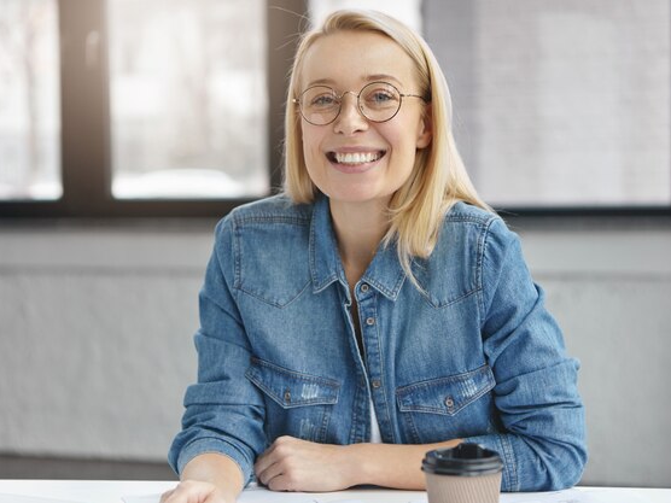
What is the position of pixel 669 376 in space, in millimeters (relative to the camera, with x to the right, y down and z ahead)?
(1109, 417, 3376)

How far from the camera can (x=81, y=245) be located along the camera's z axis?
3.83 meters

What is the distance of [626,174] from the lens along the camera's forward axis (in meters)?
3.46

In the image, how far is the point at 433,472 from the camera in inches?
44.1

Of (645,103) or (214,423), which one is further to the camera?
(645,103)

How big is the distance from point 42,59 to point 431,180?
2.77 m

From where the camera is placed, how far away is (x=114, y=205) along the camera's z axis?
3830 mm

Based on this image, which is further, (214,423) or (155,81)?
(155,81)

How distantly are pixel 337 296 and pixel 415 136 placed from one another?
28cm

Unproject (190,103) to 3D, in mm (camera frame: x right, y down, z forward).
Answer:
(-551, -563, 3846)

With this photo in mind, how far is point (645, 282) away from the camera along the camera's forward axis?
338 centimetres

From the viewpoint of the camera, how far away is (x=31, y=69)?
13.0 feet

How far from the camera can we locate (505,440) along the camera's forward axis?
1472 millimetres

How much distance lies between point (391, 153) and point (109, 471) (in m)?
2.57

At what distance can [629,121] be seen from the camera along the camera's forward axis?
3436mm

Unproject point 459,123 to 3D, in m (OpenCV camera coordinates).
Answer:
(0.43, -0.45, 3.56)

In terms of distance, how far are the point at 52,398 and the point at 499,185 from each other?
187 cm

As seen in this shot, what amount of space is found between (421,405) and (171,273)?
233cm

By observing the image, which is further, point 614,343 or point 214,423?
point 614,343

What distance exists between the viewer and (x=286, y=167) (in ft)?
5.52

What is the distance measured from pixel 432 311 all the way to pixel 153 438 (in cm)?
246
